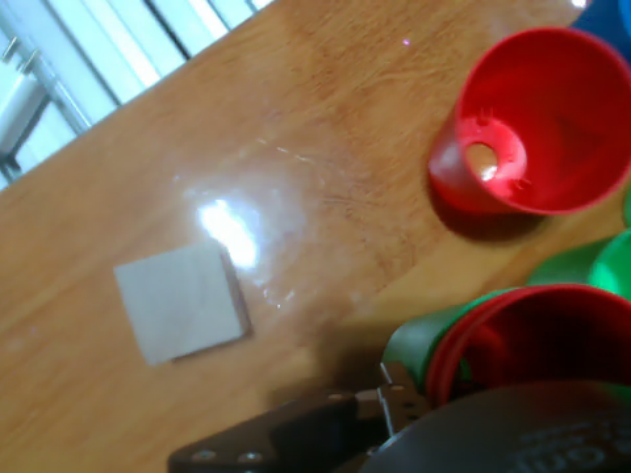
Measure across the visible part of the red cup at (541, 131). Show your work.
Real span ≈ 8.8 cm
Edge pixels: (463, 90), (626, 175)
Apparent span = √((626 − 463)² + (175 − 90)²) = 184 px
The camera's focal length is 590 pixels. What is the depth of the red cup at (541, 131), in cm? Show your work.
Distance = focal length × real span ÷ apparent span = 590 × 8.8 ÷ 184 = 28.2 cm
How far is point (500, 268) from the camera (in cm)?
33.1
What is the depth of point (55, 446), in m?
0.319
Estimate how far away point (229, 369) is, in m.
0.324
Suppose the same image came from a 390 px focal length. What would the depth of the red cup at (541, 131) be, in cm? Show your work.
Distance = focal length × real span ÷ apparent span = 390 × 8.8 ÷ 184 = 18.7 cm
